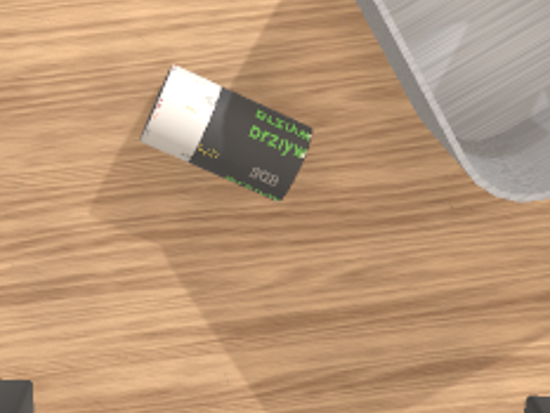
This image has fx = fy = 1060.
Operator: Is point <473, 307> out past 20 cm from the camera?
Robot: Yes
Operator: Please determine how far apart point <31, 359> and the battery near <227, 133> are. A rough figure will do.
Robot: 14 cm
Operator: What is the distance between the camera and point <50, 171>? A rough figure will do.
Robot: 44 cm
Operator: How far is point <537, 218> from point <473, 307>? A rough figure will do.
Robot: 5 cm
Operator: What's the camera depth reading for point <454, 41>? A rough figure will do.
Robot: 43 cm
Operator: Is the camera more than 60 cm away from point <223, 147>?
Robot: No
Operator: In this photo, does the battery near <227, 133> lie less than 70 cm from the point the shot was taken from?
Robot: Yes
